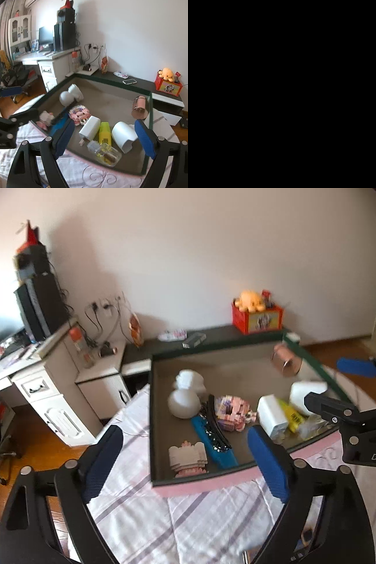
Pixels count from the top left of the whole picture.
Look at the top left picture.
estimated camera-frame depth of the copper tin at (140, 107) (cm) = 21.8
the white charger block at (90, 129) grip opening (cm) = 3.1
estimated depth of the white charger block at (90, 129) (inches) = 6.6
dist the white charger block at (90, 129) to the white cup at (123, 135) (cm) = 6.4
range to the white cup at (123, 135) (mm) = 153
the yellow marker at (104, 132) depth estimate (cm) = 18.4
